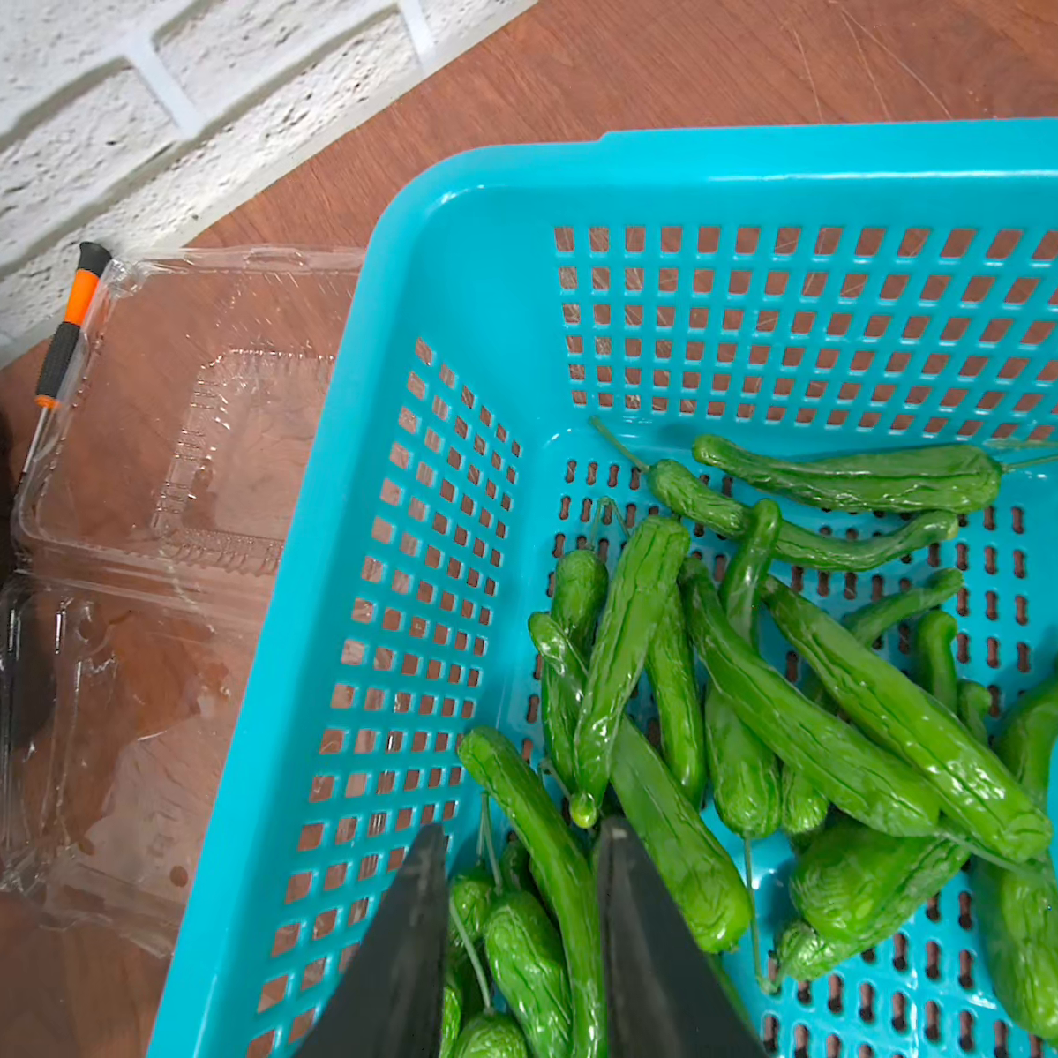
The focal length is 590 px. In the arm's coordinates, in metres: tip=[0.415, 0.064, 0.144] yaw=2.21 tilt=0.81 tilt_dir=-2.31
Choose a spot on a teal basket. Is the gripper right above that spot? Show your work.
Teal basket: pixel (810, 155)
Going straight down, the gripper lands at: (603, 806)
Offset right in the picture ≈ 0.063 m
Offset up in the picture ≈ 0.145 m
Picture right, in the arm's axes = (cos(yaw), sin(yaw)) = (cos(2.21), sin(2.21)) = (-0.597, 0.803)
Picture up, in the arm's axes = (-sin(yaw), cos(yaw)) = (-0.803, -0.597)
Move = offset right · picture right + offset up · picture up = 0.063 · (-0.597, 0.803) + 0.145 · (-0.803, -0.597) = (-0.154, -0.036) m
Target = tip + move = (0.415, 0.064) + (-0.154, -0.036) = (0.261, 0.028) m
Distance to move = √((-0.154)² + (-0.036)²) = 0.158 m
Lined up (within 0.02 m)? 0.158 ≥ 0.02, so no
